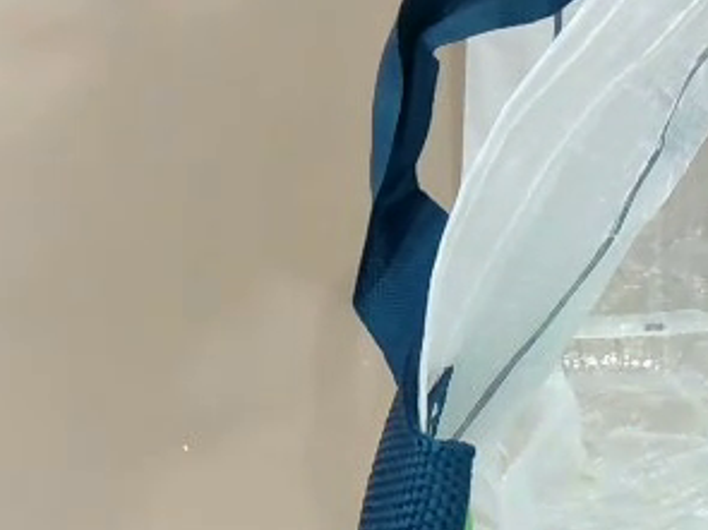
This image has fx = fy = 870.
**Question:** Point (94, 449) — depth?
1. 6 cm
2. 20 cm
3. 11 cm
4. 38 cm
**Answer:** 4.

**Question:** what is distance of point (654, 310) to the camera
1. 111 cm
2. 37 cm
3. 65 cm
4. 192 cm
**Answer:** 2.

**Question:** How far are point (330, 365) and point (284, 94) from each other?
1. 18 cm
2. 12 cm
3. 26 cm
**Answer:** 2.

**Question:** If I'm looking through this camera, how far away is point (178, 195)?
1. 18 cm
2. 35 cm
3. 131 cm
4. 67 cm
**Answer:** 2.

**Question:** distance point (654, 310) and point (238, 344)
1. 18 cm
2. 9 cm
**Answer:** 1.

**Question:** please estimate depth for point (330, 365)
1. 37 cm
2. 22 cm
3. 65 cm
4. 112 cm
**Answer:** 1.

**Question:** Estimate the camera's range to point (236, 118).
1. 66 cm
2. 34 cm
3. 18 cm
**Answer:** 2.

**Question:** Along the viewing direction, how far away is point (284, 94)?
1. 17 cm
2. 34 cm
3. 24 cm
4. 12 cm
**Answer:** 2.

